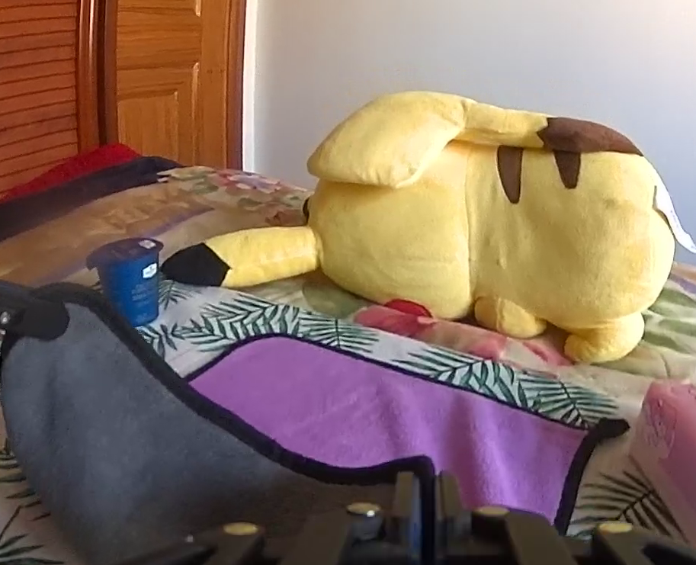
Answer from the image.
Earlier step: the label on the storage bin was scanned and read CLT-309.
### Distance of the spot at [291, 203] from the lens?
around 89.2 centimeters

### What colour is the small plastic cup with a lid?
The cup is blue.

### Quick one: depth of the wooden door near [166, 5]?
around 148.1 centimeters

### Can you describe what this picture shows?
A big plush toy lies on a bed with patterned covers, with a small lidded cup and a two-toned cloth with dark edging in front of it, and woodwork and a pale wall behind.

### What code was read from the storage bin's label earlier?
The code read from the label was CLT-309.

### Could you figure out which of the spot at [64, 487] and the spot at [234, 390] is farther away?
the spot at [234, 390]

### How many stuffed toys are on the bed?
There is one stuffed toy on the bed.

